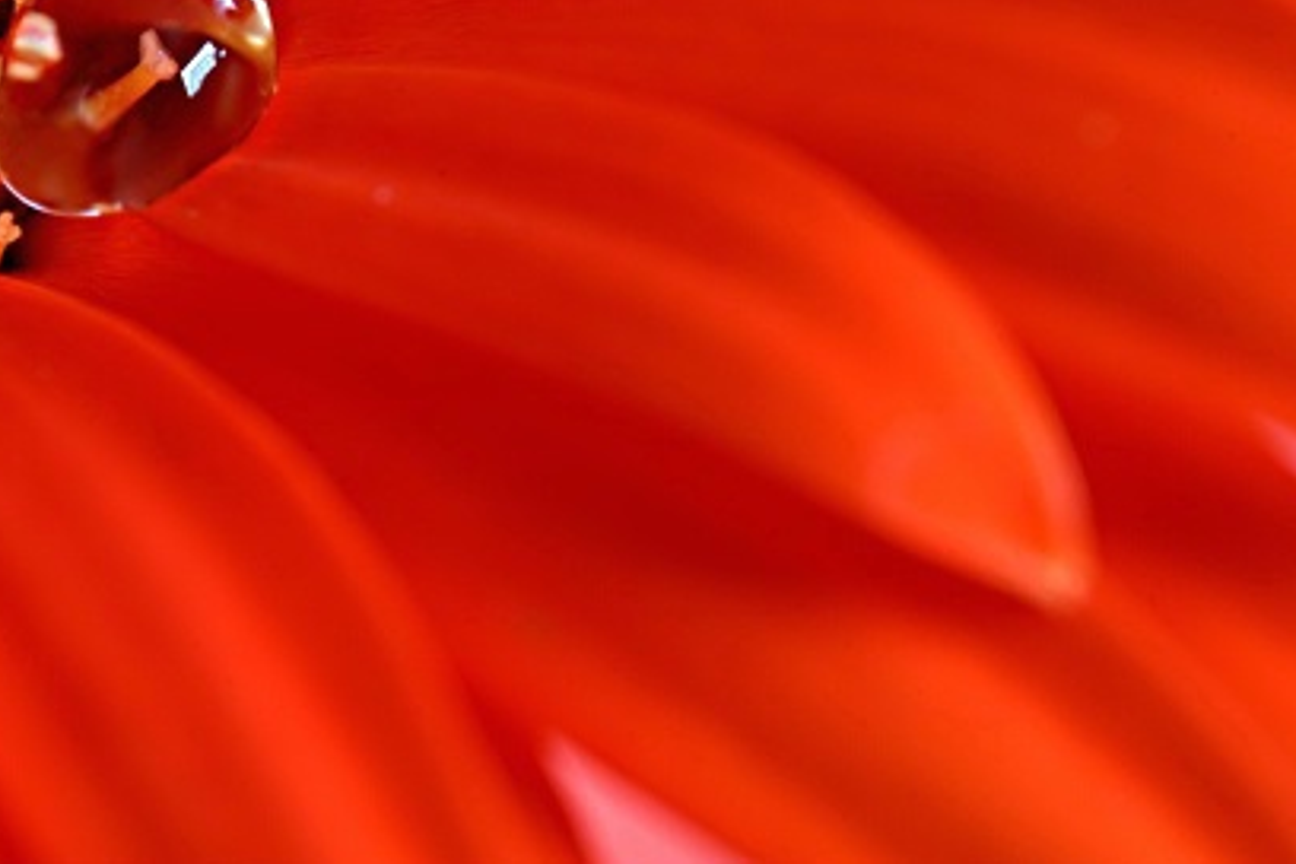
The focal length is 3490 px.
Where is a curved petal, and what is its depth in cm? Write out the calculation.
Location: (665, 293)
Opposite edges: (271, 115), (1072, 471)
Size in the image = sqrt((1072 - 271)**2 + (471 - 115)**2) = 877 px
Real size ~ 1.1 cm
Distance = focal length * real size / size in the image = 3490 * 1.1 / 877 = 4.4 cm
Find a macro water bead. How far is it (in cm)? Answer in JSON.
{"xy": [131, 81], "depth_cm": 4.8}
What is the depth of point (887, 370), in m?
0.044
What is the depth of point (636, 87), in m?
0.049
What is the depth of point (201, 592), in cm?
4.6
